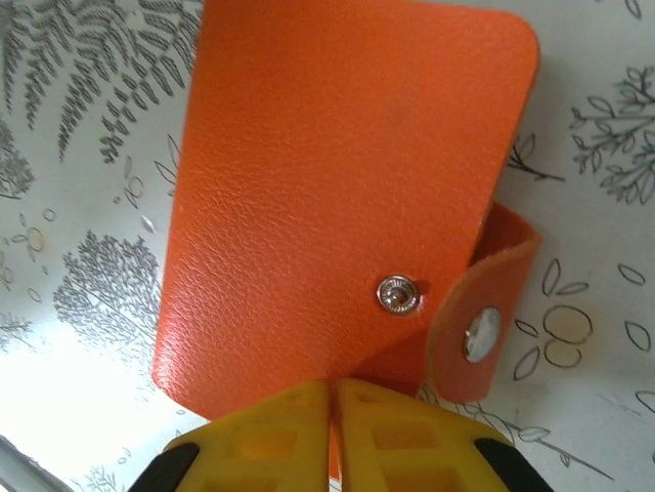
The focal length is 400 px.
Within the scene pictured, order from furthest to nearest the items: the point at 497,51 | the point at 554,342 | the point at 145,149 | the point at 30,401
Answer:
the point at 30,401, the point at 145,149, the point at 554,342, the point at 497,51

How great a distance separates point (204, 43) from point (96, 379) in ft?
0.410

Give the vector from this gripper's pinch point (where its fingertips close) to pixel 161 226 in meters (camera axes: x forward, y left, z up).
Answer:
(0.027, 0.053, 0.042)

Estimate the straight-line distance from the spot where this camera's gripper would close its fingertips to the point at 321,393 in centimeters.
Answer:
1.3

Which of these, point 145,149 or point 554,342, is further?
point 145,149

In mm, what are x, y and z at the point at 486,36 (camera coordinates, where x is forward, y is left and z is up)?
(61, -24, 32)

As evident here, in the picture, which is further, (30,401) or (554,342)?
(30,401)

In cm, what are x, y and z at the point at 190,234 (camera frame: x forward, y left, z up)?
(9.5, 3.3, 0.3)

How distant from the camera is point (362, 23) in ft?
0.227

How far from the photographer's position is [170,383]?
10.6 centimetres

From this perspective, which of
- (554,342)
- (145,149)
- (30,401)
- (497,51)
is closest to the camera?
(497,51)

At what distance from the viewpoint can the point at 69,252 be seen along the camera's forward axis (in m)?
0.140

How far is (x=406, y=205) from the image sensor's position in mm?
72

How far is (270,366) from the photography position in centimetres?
9.1

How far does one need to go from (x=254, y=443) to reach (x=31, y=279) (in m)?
0.132

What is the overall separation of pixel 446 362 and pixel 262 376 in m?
0.044

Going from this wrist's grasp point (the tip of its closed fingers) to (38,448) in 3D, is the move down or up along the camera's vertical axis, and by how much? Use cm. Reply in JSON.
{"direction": "down", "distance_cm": 5.1}

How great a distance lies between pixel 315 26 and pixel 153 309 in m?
0.098

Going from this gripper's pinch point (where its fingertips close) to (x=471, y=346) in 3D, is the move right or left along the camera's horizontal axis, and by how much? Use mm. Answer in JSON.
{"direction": "right", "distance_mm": 24}

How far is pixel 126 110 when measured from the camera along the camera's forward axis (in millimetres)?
119

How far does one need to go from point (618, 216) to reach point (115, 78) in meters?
0.135

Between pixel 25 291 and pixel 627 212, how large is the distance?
195mm

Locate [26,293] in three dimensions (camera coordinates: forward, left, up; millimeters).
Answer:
(155, 119, -19)

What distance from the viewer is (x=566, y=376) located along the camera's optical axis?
82mm

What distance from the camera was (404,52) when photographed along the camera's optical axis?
6.7 centimetres

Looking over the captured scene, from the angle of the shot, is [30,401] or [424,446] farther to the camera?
[30,401]

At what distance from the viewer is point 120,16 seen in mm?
115
